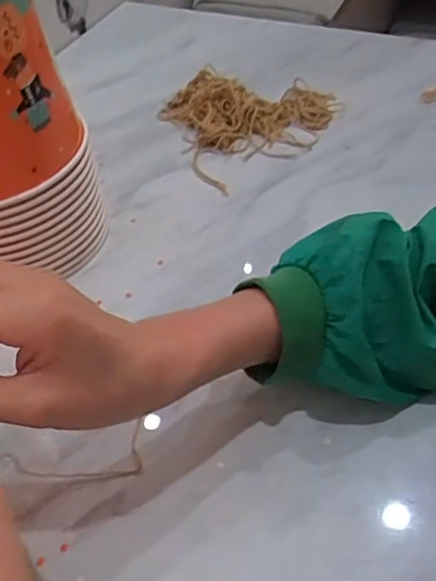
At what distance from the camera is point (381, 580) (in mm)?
338

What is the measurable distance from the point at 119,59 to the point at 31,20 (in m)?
0.356

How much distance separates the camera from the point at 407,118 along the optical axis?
0.656 m

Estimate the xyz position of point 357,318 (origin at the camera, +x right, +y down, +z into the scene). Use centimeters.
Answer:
(7.9, 1.6, 35.2)

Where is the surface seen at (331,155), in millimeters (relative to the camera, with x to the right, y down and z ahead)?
(112, -133, 617)

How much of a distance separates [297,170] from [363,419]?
28.3 centimetres

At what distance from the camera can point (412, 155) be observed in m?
0.618

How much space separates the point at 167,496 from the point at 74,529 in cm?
6.0

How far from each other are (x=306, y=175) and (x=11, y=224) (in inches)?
11.09

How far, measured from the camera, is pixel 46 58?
44.2cm

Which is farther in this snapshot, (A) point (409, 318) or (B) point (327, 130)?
(B) point (327, 130)

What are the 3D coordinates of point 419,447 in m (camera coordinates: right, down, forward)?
(0.129, 0.101, 0.394)

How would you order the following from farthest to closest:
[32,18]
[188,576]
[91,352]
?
[32,18] > [188,576] > [91,352]

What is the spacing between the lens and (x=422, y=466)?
38.5 centimetres

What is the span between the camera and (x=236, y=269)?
52.4 cm

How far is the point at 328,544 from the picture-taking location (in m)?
0.355

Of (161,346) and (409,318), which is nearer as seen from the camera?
(161,346)

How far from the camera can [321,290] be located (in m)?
0.363

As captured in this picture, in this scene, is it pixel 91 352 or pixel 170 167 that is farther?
pixel 170 167

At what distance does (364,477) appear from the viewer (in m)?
0.381

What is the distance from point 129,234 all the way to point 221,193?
96 mm

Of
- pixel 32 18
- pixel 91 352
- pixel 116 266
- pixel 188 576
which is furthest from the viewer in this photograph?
pixel 116 266

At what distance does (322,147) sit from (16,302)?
1.414 feet
